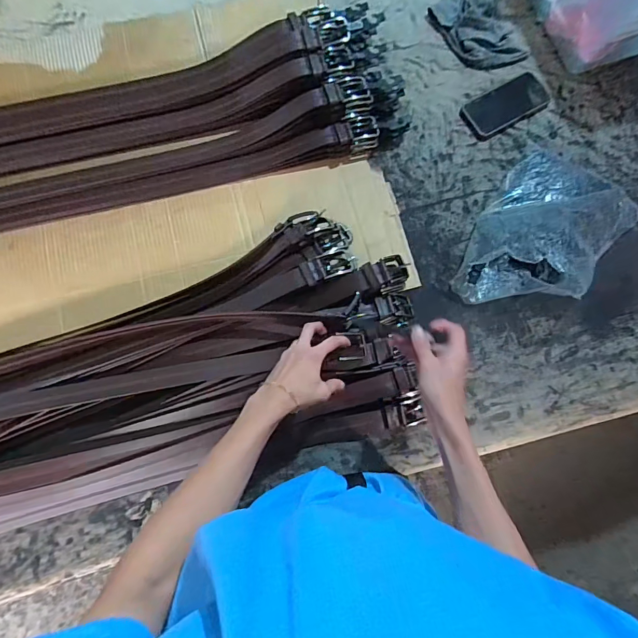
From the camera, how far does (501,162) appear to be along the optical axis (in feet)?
2.540

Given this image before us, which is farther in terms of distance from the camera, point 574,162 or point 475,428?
point 574,162

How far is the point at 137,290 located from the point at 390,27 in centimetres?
70.8

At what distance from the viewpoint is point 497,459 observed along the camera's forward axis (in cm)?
144.9

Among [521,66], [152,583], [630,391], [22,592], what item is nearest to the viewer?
[152,583]

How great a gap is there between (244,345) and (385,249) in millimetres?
295

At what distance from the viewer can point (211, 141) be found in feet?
2.482

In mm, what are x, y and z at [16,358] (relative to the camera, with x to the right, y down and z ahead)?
(-494, 65, 673)

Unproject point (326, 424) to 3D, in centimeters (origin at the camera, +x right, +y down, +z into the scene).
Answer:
(1.1, 16.8, 65.6)

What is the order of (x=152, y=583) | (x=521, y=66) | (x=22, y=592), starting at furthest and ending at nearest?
(x=521, y=66)
(x=22, y=592)
(x=152, y=583)

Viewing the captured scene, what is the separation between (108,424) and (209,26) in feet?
2.524

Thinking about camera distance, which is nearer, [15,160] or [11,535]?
[11,535]

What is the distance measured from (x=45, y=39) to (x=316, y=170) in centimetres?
59.8

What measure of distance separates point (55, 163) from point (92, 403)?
0.450 m

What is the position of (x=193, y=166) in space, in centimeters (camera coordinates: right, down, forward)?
(-23.0, -27.9, 75.6)

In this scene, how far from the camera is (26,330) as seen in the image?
0.688 m

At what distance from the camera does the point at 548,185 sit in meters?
0.718

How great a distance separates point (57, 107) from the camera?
2.461ft

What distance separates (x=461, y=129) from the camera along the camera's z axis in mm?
787

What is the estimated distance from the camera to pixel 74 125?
76.6cm

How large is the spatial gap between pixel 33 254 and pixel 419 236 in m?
0.679

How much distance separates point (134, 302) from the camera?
70.8 cm

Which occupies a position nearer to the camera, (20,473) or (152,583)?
(152,583)
